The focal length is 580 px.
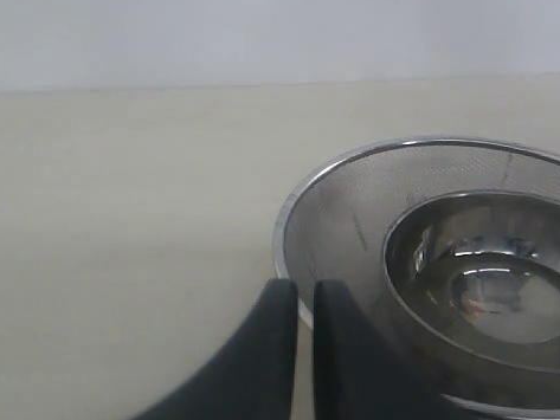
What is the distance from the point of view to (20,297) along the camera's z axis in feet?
1.328

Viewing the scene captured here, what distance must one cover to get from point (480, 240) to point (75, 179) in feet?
1.162

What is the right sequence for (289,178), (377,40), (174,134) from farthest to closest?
(377,40), (174,134), (289,178)

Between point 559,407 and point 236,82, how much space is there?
529 millimetres

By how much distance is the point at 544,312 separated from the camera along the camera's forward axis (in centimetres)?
30.6

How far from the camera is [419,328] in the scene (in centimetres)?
27.9

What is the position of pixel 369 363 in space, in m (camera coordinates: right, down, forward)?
(0.013, 0.022, 0.083)

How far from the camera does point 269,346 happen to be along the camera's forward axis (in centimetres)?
8.8

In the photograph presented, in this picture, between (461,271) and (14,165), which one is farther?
(14,165)

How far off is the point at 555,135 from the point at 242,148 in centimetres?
30.6

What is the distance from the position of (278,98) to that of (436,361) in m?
0.434

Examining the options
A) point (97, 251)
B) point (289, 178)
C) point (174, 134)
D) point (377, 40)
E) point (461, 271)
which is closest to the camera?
point (461, 271)

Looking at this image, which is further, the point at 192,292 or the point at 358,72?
the point at 358,72

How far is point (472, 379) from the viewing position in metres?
0.265

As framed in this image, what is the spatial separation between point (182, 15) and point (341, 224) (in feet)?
1.203

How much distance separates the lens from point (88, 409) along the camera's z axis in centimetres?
32.7

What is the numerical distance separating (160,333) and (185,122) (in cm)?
29.9

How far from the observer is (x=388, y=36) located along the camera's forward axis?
0.654 meters

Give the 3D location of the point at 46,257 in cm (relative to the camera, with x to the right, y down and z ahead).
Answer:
(-16.8, 3.4, 43.8)

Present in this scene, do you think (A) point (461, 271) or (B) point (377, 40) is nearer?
(A) point (461, 271)

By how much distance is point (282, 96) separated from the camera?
0.663 metres

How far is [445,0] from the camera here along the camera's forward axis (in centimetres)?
63.0

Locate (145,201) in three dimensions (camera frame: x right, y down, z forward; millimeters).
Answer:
(-112, -7, 493)
